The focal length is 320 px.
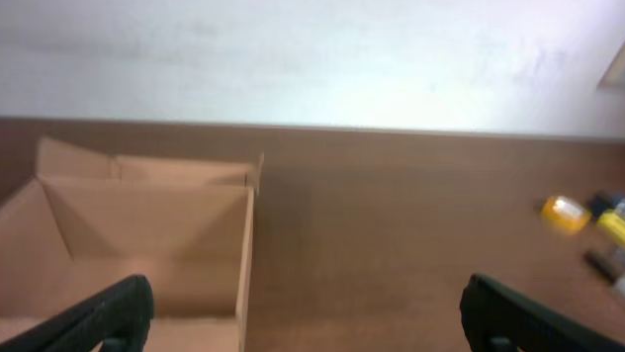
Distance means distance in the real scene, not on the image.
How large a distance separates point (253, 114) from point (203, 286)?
38.9cm

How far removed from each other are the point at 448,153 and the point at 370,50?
257 millimetres

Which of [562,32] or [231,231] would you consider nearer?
[231,231]

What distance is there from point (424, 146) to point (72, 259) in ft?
1.980

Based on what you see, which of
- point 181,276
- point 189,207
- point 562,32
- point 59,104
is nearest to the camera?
point 189,207

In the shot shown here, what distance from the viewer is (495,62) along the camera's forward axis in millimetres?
659

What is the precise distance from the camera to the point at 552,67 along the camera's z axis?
687mm

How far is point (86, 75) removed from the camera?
0.549 m

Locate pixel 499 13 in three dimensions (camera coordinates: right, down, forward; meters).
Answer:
(0.354, -0.308, 0.601)

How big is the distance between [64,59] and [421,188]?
63.1cm

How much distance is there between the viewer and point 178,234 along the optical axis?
0.333m

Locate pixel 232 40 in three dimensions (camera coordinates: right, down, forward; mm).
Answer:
(-138, -235, 554)

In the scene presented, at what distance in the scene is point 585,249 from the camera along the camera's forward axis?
451 millimetres

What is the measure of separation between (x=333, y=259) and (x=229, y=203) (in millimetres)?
145

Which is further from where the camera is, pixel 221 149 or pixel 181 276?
pixel 221 149

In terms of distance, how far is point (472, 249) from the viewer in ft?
1.394

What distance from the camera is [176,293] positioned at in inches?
12.64

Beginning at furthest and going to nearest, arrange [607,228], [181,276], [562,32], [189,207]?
1. [562,32]
2. [607,228]
3. [181,276]
4. [189,207]

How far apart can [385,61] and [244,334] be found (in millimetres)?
533

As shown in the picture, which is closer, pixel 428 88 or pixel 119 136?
pixel 119 136

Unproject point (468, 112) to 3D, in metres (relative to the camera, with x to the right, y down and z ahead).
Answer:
(0.350, -0.143, 0.718)

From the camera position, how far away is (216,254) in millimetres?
353

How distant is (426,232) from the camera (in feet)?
1.451
